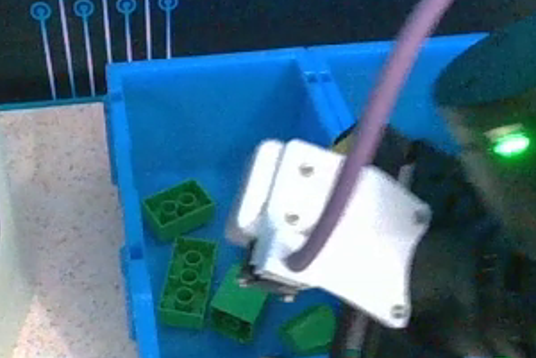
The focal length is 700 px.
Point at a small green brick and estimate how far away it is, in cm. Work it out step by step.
Location: (236, 306)
Edge pixels: (214, 293), (261, 310)
Span in the image = √((261 − 214)² + (310 − 293)²) = 50 px
Physical span ≈ 3.3 cm
Depth = focal length × physical span / span in the image = 700 × 3.3 / 50 = 46.2 cm
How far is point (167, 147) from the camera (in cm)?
56.8
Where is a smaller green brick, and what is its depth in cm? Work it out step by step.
Location: (177, 210)
Edge pixels: (169, 187), (188, 232)
Span in the image = √((188 − 169)² + (232 − 187)²) = 49 px
Physical span ≈ 3.9 cm
Depth = focal length × physical span / span in the image = 700 × 3.9 / 49 = 55.7 cm
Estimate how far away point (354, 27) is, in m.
0.68
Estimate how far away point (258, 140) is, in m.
0.58
